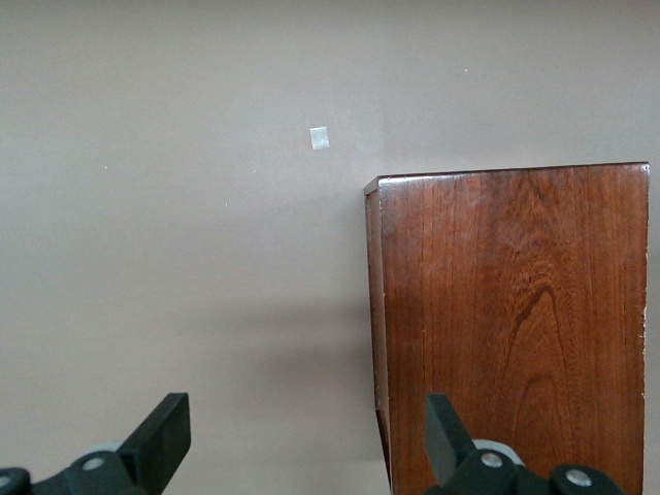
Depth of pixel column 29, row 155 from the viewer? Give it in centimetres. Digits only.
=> 58.0
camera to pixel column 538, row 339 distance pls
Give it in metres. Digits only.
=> 0.390
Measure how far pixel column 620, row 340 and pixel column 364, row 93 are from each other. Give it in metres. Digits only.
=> 0.432
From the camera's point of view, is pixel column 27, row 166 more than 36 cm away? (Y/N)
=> Y
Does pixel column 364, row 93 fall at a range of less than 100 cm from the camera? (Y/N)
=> Y
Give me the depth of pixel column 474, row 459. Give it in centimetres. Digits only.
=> 10.7
